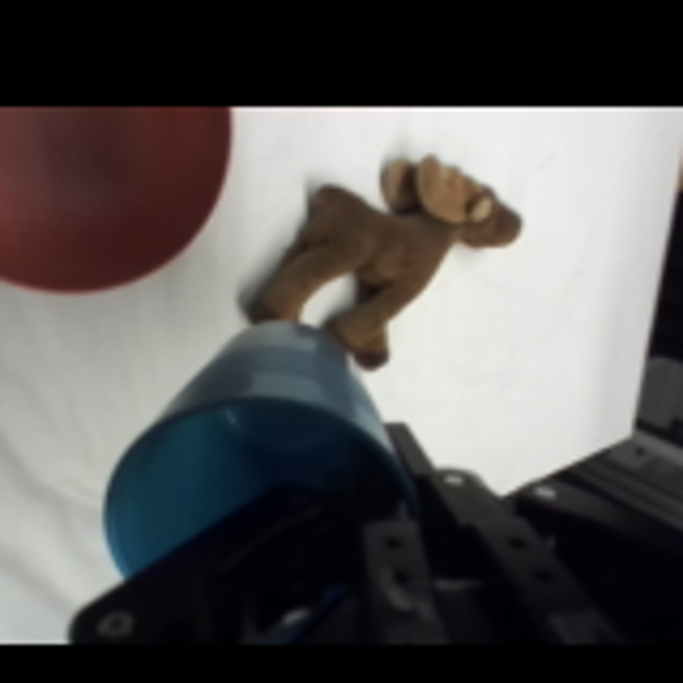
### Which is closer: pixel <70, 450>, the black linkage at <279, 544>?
black linkage at <279, 544>

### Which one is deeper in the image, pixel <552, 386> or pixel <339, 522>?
pixel <552, 386>

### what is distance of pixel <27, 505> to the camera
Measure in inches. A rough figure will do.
13

